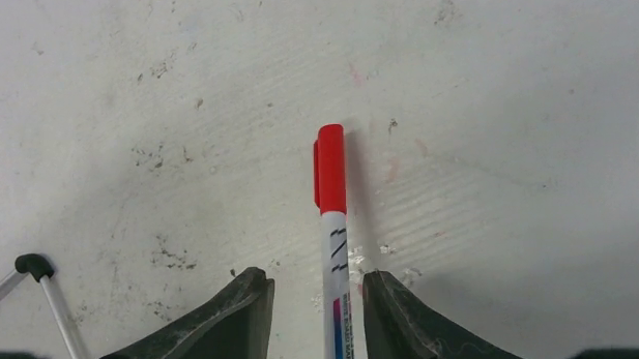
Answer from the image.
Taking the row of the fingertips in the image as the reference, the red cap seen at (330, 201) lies above it.
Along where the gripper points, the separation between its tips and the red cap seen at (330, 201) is 4.2 centimetres.
